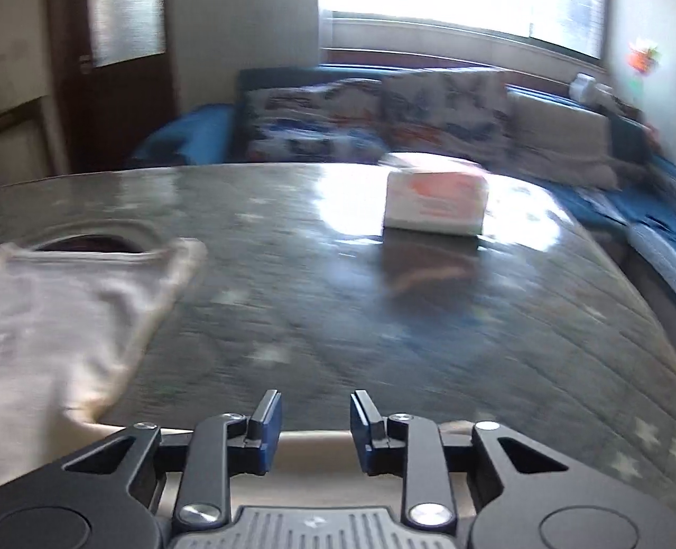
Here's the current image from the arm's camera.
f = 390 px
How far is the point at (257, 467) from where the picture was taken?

8.7 cm

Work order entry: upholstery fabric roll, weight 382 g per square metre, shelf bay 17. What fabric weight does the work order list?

382 g per square metre

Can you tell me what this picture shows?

A dark gripper points across a shiny table with a pale cloth and a white-and-reddish pack on it, with a blue sofa and patterned cushions behind.

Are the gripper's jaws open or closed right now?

The gripper is open, with a gap between its two jaws.

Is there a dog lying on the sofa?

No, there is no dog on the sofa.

